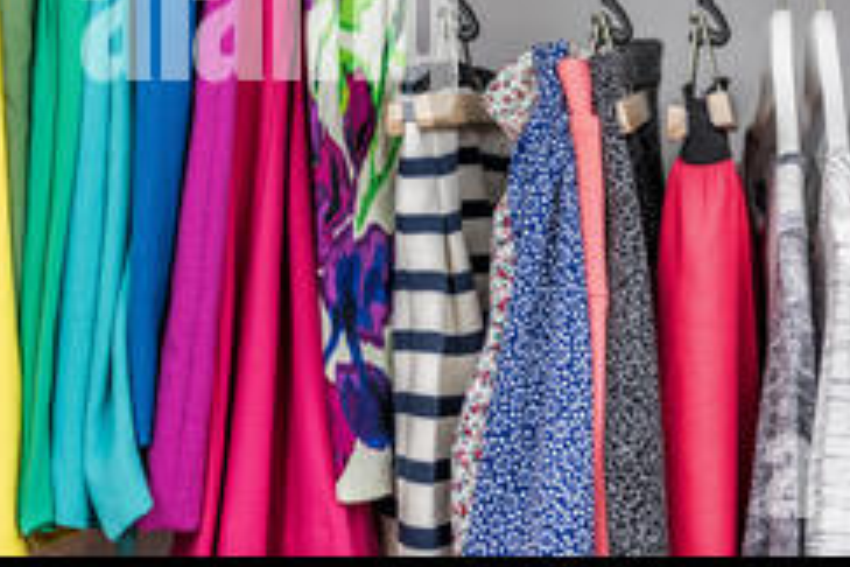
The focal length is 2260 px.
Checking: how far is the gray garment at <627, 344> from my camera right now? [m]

1.989

